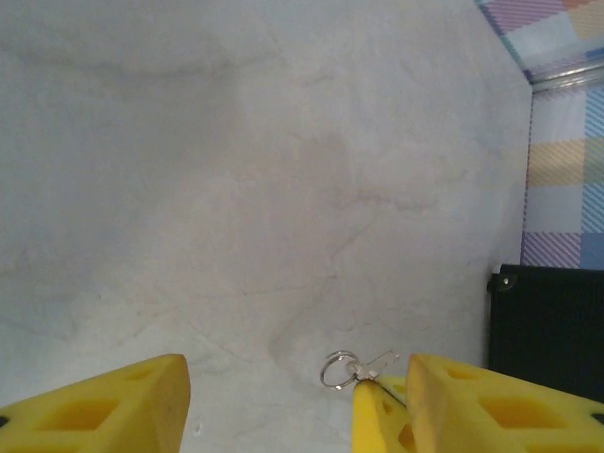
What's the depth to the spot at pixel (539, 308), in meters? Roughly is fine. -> 0.52m
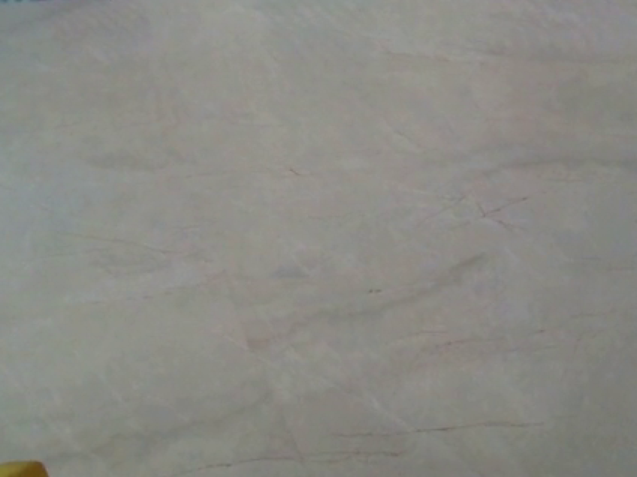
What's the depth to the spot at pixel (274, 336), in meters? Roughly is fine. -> 0.21m
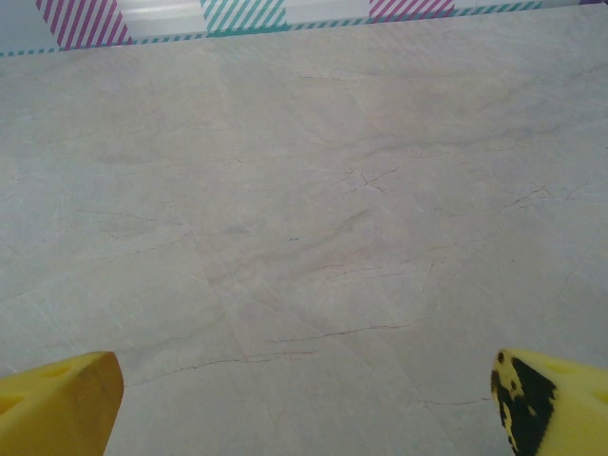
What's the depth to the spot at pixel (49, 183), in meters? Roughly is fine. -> 0.26m
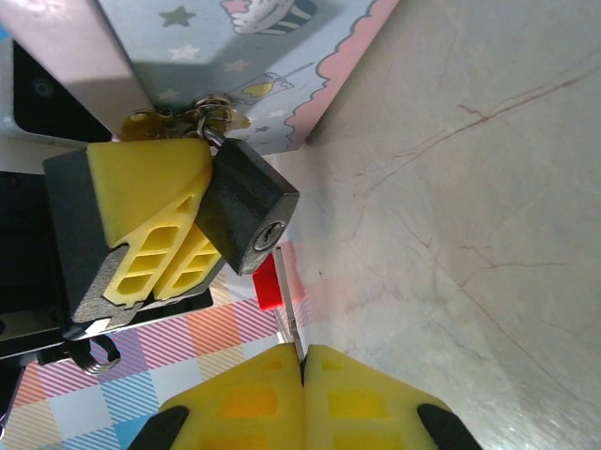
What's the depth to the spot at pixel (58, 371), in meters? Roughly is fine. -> 0.65m
